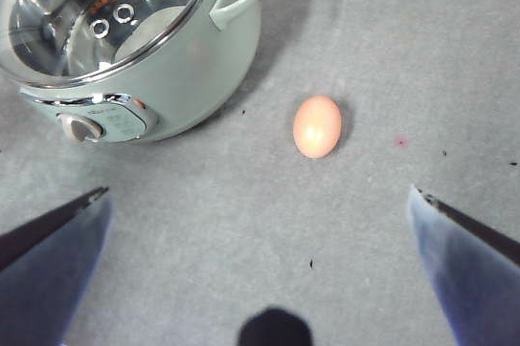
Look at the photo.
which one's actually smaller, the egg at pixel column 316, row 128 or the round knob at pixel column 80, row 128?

The round knob.

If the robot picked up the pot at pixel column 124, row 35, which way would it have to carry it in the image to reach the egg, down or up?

Down.

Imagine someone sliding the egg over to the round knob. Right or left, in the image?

Left.

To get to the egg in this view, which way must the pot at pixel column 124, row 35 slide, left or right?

Right.

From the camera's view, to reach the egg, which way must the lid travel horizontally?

Right.

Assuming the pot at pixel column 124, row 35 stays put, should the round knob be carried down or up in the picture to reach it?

Up.

